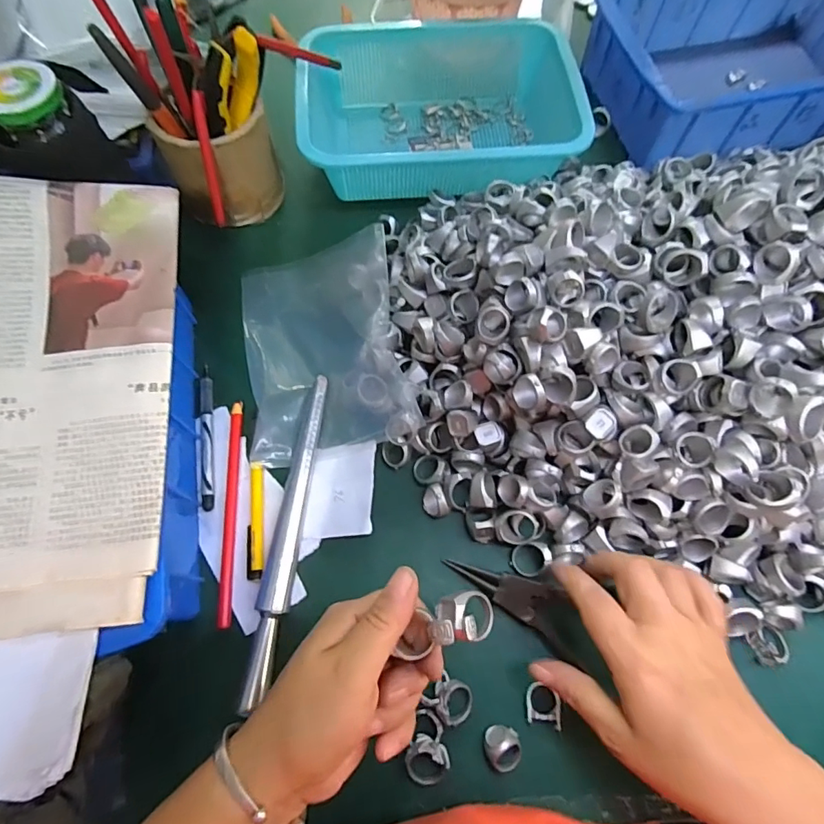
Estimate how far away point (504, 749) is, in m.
0.292
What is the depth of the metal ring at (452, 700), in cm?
30.7
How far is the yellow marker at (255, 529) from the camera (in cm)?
35.6
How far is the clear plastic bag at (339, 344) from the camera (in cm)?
40.1
